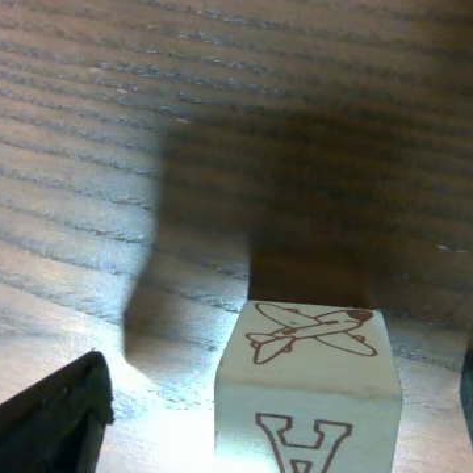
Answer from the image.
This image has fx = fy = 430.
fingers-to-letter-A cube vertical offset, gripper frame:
0.02 meters up
